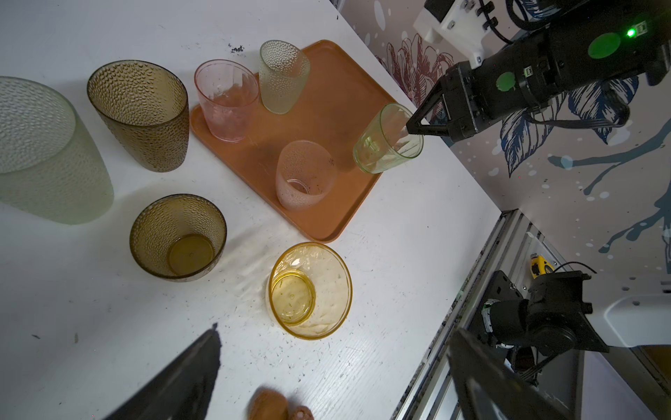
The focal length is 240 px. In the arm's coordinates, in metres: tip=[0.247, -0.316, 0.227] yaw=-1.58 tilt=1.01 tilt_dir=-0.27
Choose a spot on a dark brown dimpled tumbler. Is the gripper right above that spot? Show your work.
Dark brown dimpled tumbler: at (138, 98)
Spot straight below the gripper: (258, 342)
Offset right in the picture ~ -0.172 m
Offset up in the picture ~ 0.224 m
Picture right, in the arm's axes = (cos(yaw), sin(yaw)) = (cos(-1.58), sin(-1.58)) = (-0.009, -1.000)
Picture up, in the arm's axes = (-sin(yaw), cos(yaw)) = (1.000, -0.009)
Move = offset right * picture right + offset up * picture up = -0.172 * (-0.009, -1.000) + 0.224 * (1.000, -0.009) = (0.226, 0.170) m
New position = tip + move = (0.247, -0.316) + (0.226, 0.170) = (0.473, -0.146) m
Length of the move = sqrt(0.226**2 + 0.170**2) = 0.283 m
Lined up (within 0.02 m)? 0.283 >= 0.02, so no
